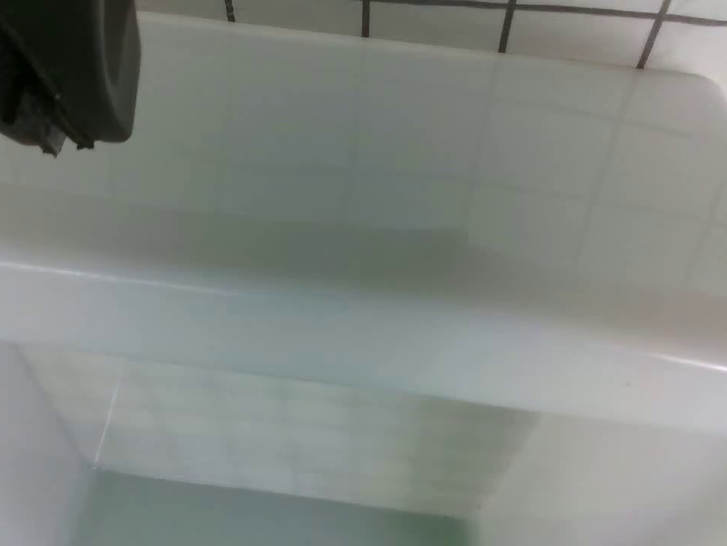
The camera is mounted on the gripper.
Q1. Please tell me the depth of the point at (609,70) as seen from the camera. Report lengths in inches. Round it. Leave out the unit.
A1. 9

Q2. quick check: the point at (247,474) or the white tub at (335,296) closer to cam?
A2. white tub at (335,296)

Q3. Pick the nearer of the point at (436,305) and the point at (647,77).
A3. point at (436,305)

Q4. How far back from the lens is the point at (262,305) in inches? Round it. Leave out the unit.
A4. 5

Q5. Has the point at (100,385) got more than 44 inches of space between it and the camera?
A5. No

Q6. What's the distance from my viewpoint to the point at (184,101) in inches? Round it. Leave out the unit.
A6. 7

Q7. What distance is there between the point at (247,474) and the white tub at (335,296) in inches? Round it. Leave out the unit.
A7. 19

